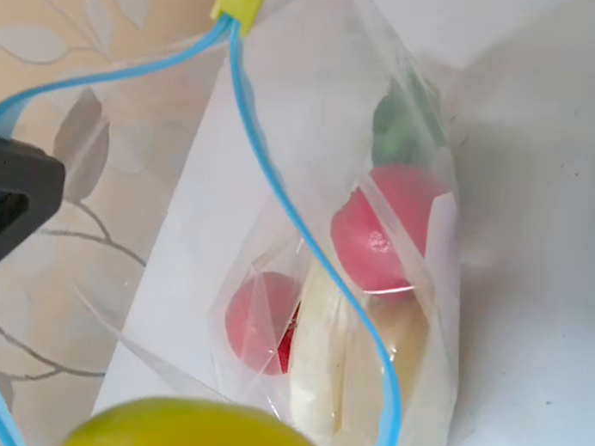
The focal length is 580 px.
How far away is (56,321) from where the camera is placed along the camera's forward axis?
595 millimetres

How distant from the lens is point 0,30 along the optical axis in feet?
1.778

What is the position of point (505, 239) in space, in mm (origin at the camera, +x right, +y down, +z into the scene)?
(106, 10, 321)

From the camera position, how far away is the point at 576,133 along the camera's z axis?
1.047ft

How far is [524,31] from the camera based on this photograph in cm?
36.7

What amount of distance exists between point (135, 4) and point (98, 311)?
1.031 feet

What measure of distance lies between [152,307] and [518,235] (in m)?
0.346

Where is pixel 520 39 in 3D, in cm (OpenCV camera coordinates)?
(12.4, -9.5, 36.7)

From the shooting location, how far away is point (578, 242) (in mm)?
296

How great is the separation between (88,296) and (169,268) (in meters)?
0.136

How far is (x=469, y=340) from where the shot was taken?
312 mm

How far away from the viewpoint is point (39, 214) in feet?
0.519

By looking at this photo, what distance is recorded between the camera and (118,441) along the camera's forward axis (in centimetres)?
7.5

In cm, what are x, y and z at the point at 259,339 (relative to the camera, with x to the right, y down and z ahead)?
(-2.6, 7.1, 36.1)

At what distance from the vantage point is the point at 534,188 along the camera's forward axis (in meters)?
0.323
